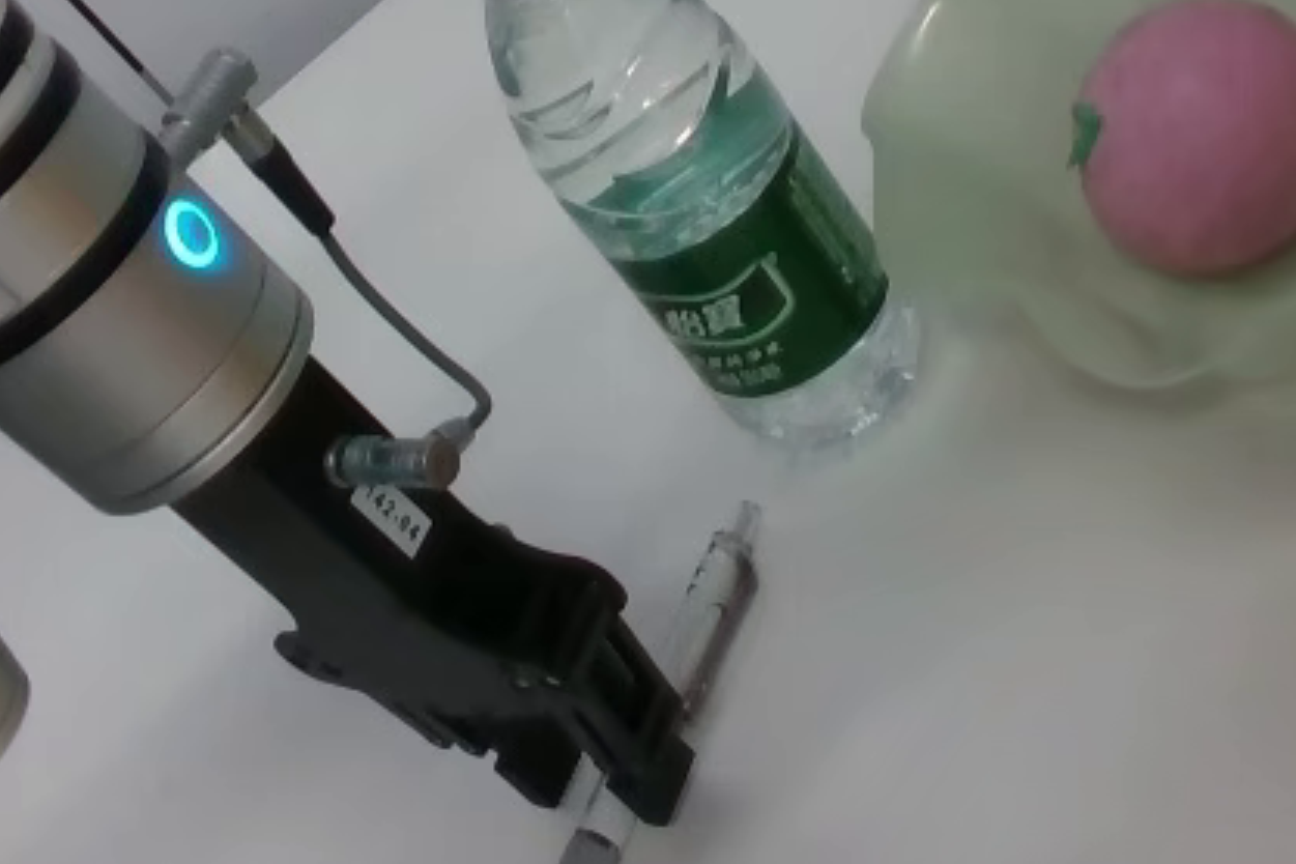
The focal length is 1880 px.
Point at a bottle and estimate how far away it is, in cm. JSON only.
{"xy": [682, 200], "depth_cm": 44.2}
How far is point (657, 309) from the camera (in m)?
0.472
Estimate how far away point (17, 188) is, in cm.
31.0
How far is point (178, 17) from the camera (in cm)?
87.4
